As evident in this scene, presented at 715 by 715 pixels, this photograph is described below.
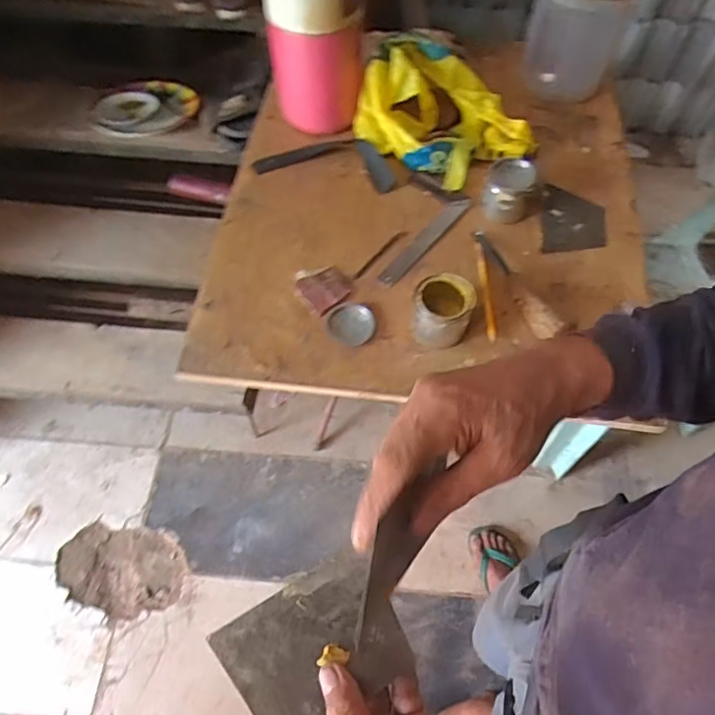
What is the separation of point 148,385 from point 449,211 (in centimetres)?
82.6

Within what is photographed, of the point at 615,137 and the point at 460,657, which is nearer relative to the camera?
the point at 615,137

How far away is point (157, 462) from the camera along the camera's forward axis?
55.25 inches

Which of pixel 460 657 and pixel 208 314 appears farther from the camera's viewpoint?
pixel 460 657

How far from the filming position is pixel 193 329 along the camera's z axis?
713 millimetres

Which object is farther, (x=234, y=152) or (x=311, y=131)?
(x=234, y=152)

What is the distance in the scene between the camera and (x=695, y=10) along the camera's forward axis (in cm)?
165.4

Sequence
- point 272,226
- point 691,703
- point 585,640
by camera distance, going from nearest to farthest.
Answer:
1. point 691,703
2. point 585,640
3. point 272,226

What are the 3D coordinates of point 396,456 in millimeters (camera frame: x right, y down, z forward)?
(22, 56, 306)

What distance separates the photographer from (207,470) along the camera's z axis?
1.388 meters

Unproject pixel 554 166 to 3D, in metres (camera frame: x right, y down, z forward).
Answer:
(0.317, -0.307, 0.887)

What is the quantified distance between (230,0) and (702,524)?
1219mm

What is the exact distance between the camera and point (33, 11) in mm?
1125

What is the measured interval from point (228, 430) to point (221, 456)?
7.2 cm

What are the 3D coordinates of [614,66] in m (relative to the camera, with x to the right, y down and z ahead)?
(0.824, -0.934, 1.776)

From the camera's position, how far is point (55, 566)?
1282 millimetres

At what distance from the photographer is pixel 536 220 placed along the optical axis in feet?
2.609

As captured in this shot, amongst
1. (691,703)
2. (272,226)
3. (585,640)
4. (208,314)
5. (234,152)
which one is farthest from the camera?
(234,152)

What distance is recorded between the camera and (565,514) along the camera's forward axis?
135.4cm

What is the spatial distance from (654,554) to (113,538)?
1.296 metres

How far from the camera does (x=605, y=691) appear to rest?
0.298 m

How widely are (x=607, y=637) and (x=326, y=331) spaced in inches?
18.79

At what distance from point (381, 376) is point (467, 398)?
14.12 inches
